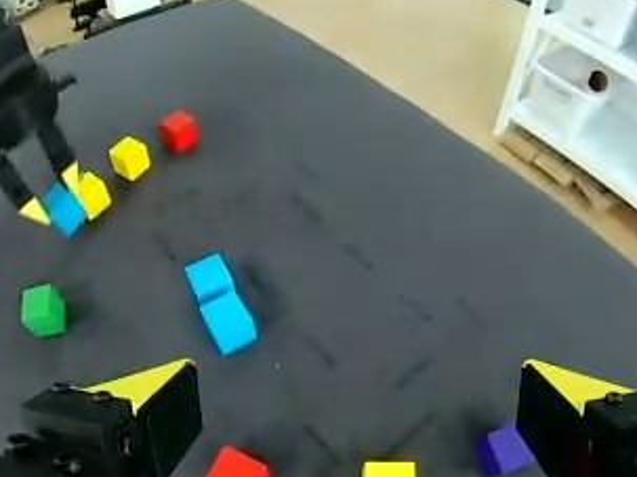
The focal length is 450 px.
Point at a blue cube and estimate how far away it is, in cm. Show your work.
Pixel: (228, 320)
Edges: (216, 296), (242, 347)
Span in pixels = √((242 - 216)² + (347 - 296)²) = 57 px
Physical span ≈ 4.1 cm
Distance = focal length × physical span / span in pixels = 450 × 4.1 / 57 = 32.4 cm
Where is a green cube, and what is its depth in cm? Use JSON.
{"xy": [40, 301], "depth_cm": 27.8}
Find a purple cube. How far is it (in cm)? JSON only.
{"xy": [503, 452], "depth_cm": 24.7}
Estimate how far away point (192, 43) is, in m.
0.628
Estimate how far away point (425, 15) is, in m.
2.502
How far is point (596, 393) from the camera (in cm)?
8.3
